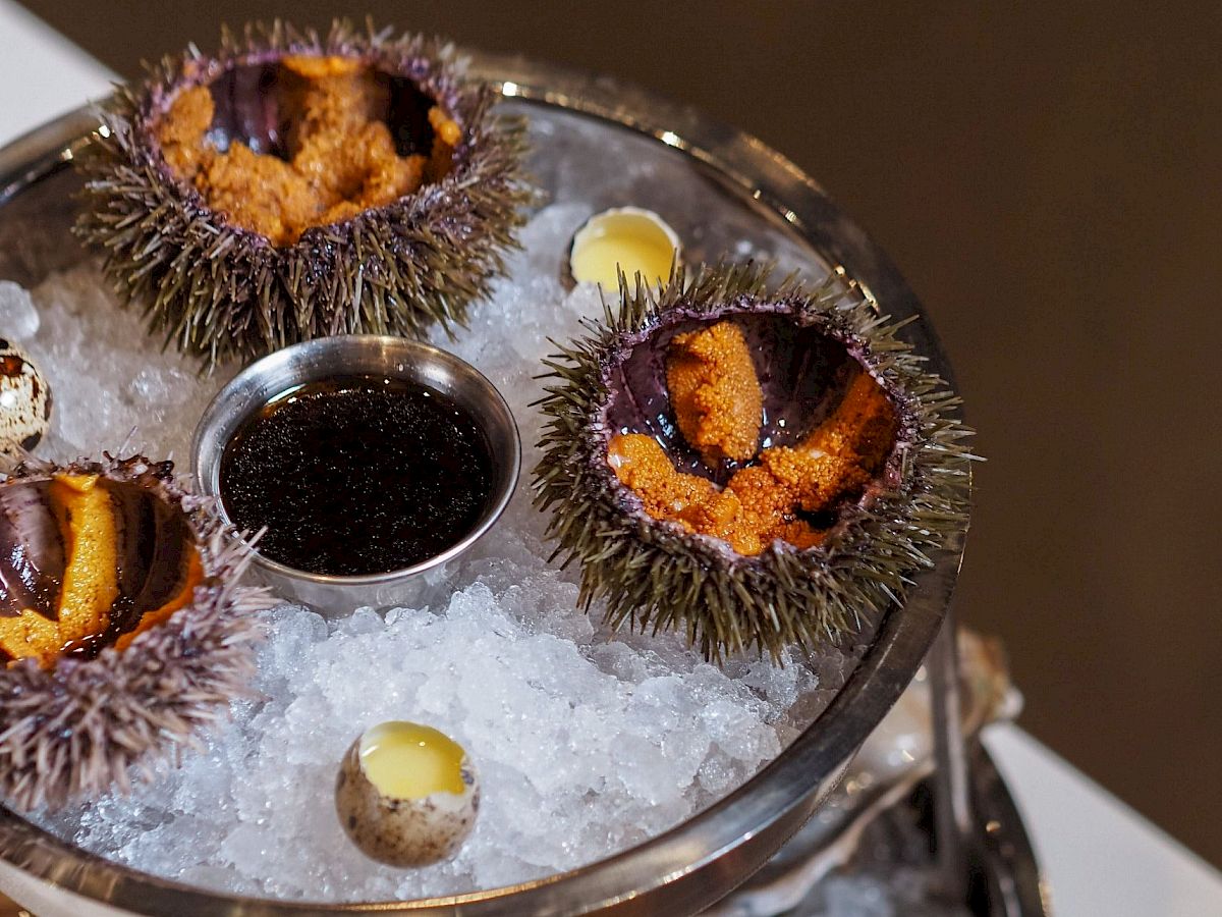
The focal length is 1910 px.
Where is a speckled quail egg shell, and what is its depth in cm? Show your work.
Position in the image: (403, 815)
Endpoints: (335, 800), (471, 827)
Size in pixels = sqrt((471 - 335)^2 + (827 - 800)^2) = 139 px
True size: about 2.3 cm
Depth = focal length * true size / size in pixels = 1910 * 2.3 / 139 = 31.6 cm
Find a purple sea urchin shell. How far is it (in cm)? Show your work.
Position in the image: (326, 262)
Endpoints: (77, 225), (532, 189)
Size in pixels = sqrt((532 - 77)^2 + (225 - 189)^2) = 456 px
True size: about 8.6 cm
Depth = focal length * true size / size in pixels = 1910 * 8.6 / 456 = 36.0 cm
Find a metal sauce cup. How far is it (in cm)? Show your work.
Position in the image: (360, 365)
Endpoints: (197, 433), (519, 465)
Size in pixels = sqrt((519 - 197)^2 + (465 - 433)^2) = 324 px
True size: about 6.0 cm
Depth = focal length * true size / size in pixels = 1910 * 6.0 / 324 = 35.4 cm
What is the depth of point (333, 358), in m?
0.361
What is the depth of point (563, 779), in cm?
32.3
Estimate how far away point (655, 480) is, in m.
0.342
